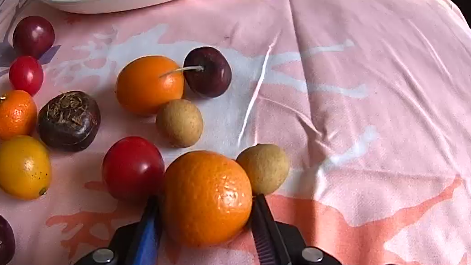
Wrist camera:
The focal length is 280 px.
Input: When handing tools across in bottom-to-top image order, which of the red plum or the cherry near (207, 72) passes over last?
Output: the cherry
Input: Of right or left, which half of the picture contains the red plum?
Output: left
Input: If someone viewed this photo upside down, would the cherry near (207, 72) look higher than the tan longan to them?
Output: no
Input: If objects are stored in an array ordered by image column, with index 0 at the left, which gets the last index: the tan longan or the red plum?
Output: the tan longan
